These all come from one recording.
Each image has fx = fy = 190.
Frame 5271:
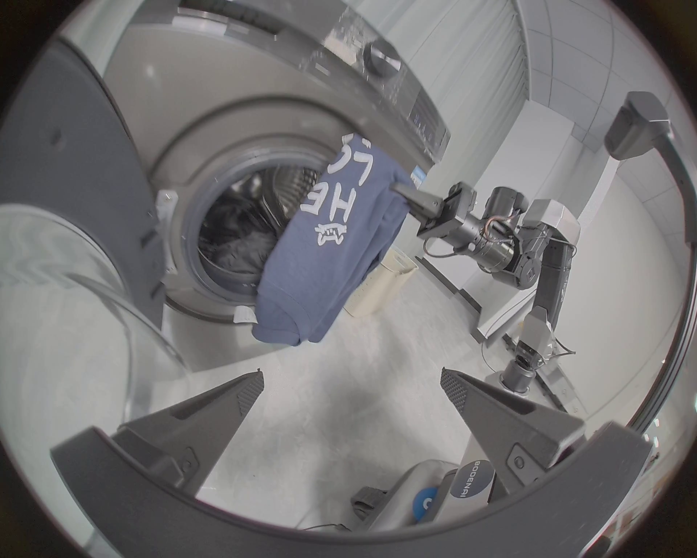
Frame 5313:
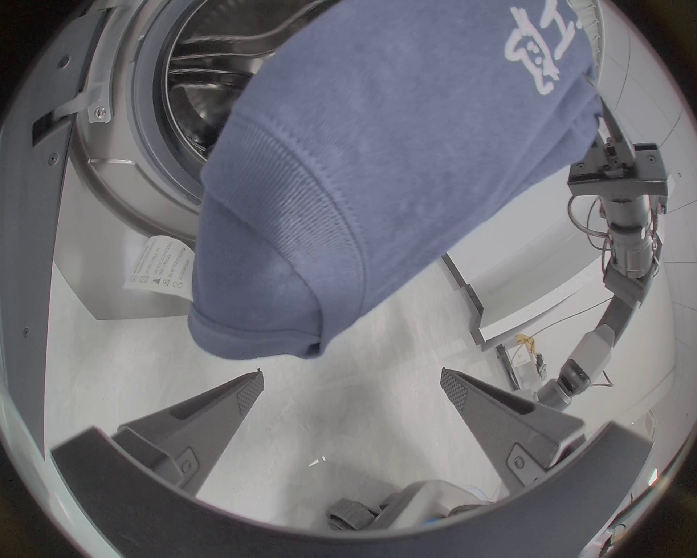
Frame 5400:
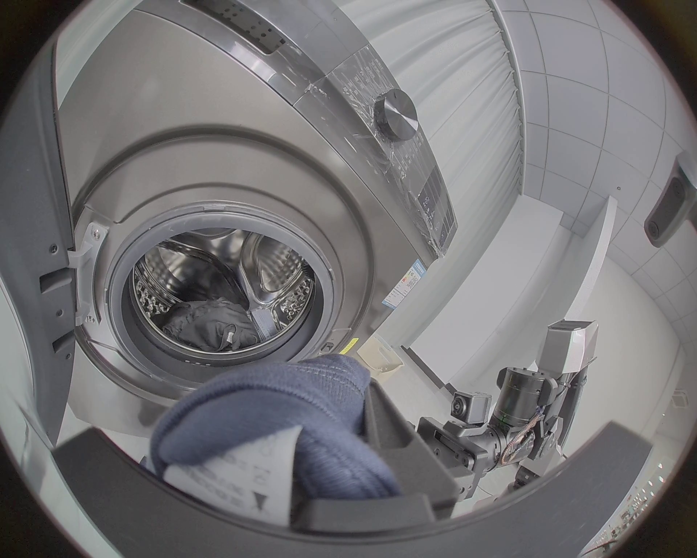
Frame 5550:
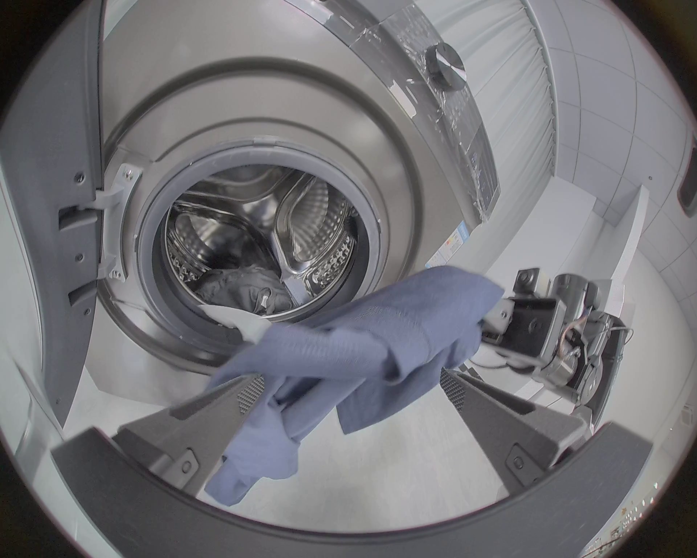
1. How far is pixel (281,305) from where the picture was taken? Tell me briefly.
Measured from the camera, pixel (281,305) is 387 mm away.
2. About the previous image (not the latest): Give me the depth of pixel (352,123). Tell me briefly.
The z-distance from the camera to pixel (352,123) is 153 mm.
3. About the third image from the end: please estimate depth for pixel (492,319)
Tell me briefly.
Pixel (492,319) is at a depth of 1501 mm.
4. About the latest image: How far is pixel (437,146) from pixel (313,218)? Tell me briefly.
Pixel (437,146) and pixel (313,218) are 387 mm apart.
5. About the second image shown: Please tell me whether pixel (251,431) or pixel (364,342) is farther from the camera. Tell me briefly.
Ranking pixel (251,431) and pixel (364,342) by depth, the farther comes out as pixel (364,342).
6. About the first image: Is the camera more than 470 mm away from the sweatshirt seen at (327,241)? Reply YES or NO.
NO.
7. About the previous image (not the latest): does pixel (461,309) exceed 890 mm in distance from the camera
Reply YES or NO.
YES.
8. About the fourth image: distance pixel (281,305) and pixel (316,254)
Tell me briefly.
The segment joining pixel (281,305) and pixel (316,254) has a length of 253 mm.
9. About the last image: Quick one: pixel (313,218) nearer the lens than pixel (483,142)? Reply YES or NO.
NO.
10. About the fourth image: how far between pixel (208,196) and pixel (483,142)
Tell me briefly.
Measured point to point, pixel (208,196) and pixel (483,142) are 548 mm apart.
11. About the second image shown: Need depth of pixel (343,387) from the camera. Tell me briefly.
The distance between the lens and pixel (343,387) is 509 mm.
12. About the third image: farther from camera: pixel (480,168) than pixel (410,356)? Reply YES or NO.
NO.
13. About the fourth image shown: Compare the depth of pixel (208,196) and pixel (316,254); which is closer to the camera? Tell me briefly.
Of pixel (208,196) and pixel (316,254), the lower depth value goes to pixel (208,196).
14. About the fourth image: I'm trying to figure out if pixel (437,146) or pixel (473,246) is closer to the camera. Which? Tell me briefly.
Comparing pixel (437,146) with pixel (473,246), the nearer to the camera is pixel (437,146).
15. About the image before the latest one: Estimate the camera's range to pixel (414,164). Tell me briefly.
From the lens, pixel (414,164) is about 218 mm away.
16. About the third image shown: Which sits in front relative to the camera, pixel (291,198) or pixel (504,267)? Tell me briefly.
Looking at pixel (291,198) and pixel (504,267), the camera sits closer to pixel (291,198).
